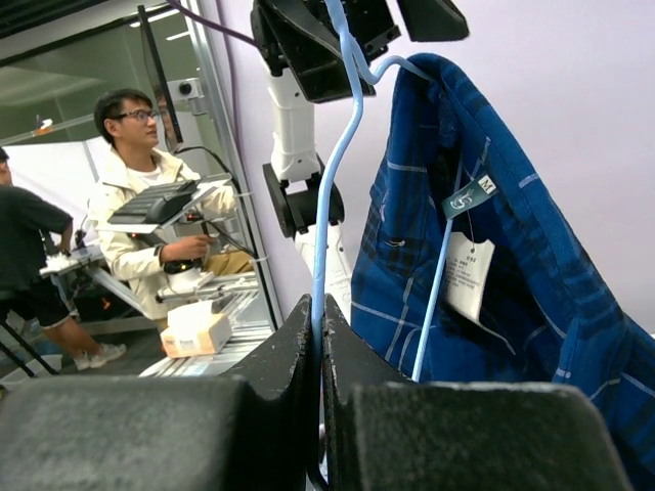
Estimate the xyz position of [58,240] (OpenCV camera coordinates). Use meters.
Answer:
(-1.698, -0.050, 2.509)

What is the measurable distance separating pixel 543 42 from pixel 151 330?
3.16 metres

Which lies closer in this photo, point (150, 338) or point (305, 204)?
point (305, 204)

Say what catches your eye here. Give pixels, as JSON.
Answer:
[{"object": "shirt", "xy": [511, 256]}, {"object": "wire", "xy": [329, 175]}]

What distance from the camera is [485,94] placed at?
0.68m

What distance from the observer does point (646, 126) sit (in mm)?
645

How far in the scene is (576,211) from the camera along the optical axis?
706mm

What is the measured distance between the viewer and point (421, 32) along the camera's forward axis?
301 mm

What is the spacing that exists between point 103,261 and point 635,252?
3.03 meters

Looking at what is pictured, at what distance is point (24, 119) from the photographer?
3.60 meters

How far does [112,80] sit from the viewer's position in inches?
136.62

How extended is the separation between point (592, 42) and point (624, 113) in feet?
0.41

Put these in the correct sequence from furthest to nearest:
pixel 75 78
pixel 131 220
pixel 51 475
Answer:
pixel 75 78, pixel 131 220, pixel 51 475

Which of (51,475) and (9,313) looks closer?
(51,475)

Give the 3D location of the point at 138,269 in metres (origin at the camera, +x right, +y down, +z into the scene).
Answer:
(-0.673, 0.074, 1.423)

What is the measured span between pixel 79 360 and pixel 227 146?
2.85 meters

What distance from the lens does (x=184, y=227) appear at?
0.92 metres

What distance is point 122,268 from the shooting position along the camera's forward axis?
4.711 ft
